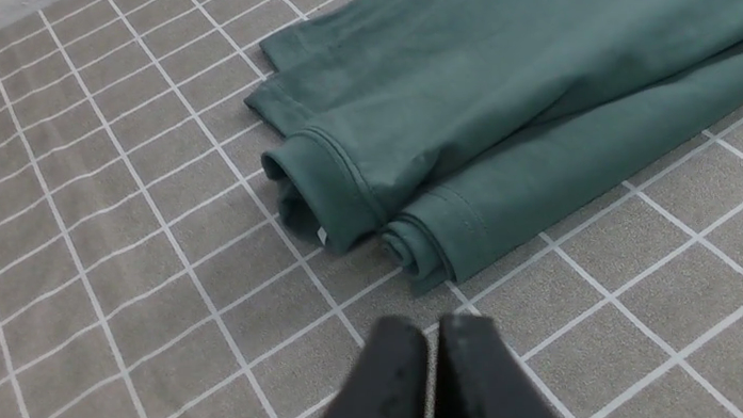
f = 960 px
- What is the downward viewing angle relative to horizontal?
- 43 deg.
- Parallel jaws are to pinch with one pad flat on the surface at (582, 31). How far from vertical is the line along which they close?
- 21 deg.
